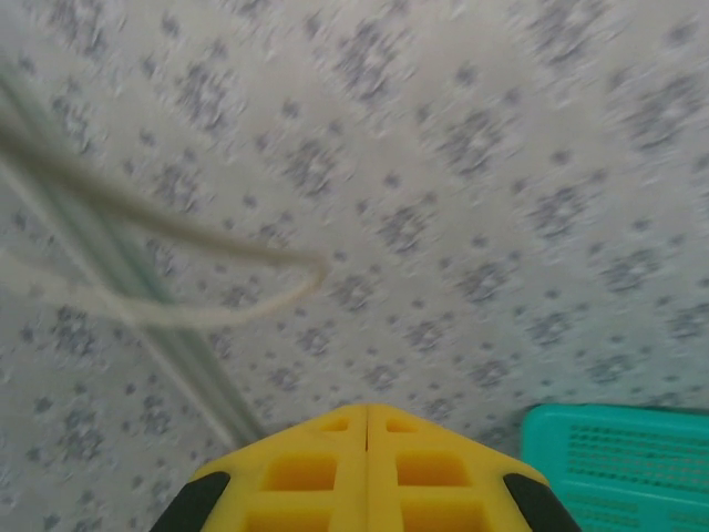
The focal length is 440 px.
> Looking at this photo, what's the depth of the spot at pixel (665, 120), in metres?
Roughly 0.267 m.
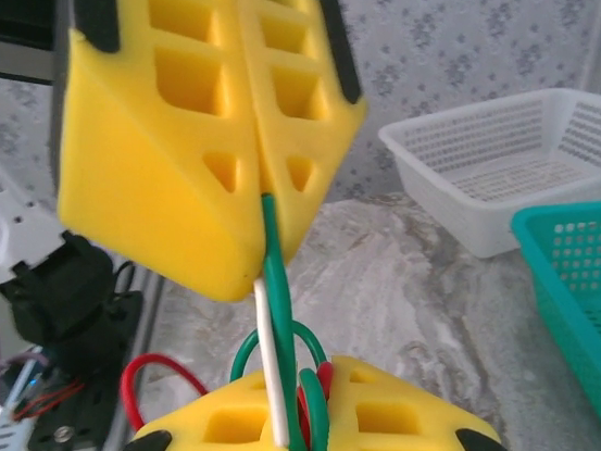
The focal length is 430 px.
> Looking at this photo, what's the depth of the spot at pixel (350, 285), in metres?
Roughly 0.509 m.
